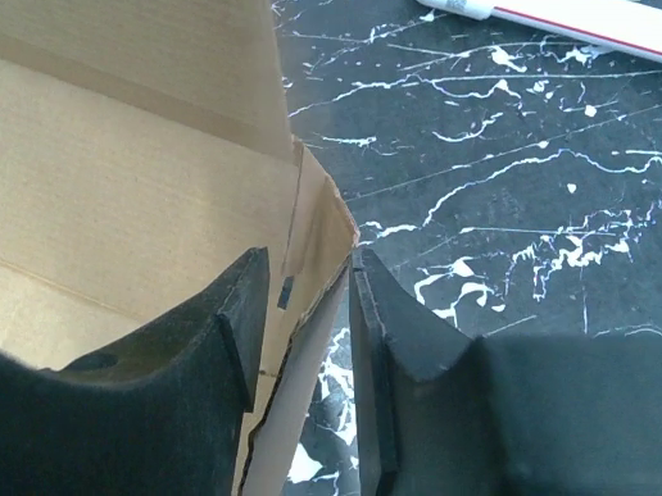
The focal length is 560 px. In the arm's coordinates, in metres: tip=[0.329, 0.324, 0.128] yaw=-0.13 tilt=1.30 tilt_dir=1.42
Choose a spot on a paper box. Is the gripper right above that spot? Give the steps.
Paper box: pixel (48, 157)
Spot straight below the gripper: (299, 334)
Offset right in the picture ≈ -0.110 m
Offset up in the picture ≈ 0.069 m
Picture right, in the arm's axes = (cos(yaw), sin(yaw)) = (cos(-0.13), sin(-0.13)) = (0.992, -0.130)
Picture up, in the arm's axes = (-sin(yaw), cos(yaw)) = (0.130, 0.992)
Move = offset right · picture right + offset up · picture up = -0.110 · (0.992, -0.130) + 0.069 · (0.130, 0.992) = (-0.100, 0.083) m
Target = tip + move = (0.329, 0.324) + (-0.100, 0.083) = (0.229, 0.407) m
Length of the move = √((-0.100)² + 0.083²) = 0.130 m
Lined up (within 0.02 m)? 0.130 ≥ 0.02, so no
